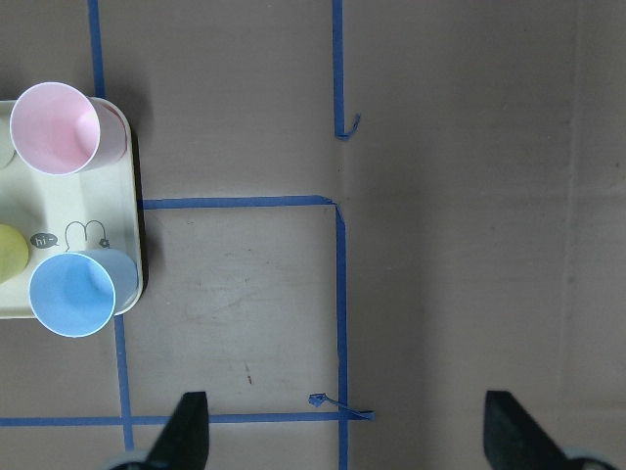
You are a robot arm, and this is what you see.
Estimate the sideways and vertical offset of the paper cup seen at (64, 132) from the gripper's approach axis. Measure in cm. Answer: It's 26cm to the left and 13cm up in the gripper's frame.
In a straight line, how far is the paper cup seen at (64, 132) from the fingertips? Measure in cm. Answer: It's 42cm.
